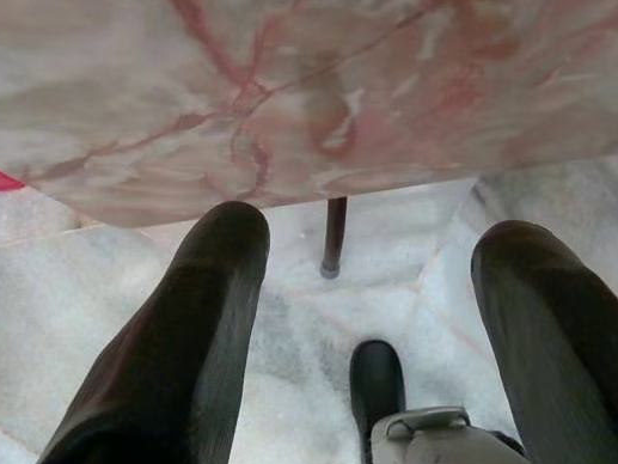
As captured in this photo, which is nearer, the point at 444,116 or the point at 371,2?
the point at 371,2

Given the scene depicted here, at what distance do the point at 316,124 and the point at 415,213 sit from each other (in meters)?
0.454

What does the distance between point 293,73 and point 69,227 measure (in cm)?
60.9

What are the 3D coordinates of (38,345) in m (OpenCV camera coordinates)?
(-0.372, 0.156, 0.691)

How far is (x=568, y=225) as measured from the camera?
0.685 meters

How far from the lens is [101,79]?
19.3 centimetres

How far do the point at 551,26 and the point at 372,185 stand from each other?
0.216 metres

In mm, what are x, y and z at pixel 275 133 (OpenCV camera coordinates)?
(-18, -54, 266)

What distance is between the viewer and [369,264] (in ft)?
2.237

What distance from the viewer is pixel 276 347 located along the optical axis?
2.203 feet

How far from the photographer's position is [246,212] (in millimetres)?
164

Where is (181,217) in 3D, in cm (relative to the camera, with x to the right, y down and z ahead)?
(-10.6, -1.3, 41.0)

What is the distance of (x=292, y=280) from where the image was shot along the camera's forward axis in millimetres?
683

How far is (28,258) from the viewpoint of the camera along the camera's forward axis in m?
0.709

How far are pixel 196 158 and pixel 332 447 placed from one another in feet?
1.647

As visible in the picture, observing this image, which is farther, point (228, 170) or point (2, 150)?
point (228, 170)

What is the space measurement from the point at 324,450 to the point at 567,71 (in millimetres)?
567

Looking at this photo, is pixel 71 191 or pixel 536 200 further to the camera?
pixel 536 200

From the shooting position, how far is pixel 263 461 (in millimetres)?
652

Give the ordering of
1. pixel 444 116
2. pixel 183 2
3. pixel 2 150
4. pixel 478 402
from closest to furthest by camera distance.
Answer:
pixel 183 2 → pixel 2 150 → pixel 444 116 → pixel 478 402

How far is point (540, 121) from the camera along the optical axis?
307 millimetres

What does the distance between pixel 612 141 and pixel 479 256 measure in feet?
1.117

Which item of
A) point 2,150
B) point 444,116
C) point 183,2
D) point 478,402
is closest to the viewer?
point 183,2
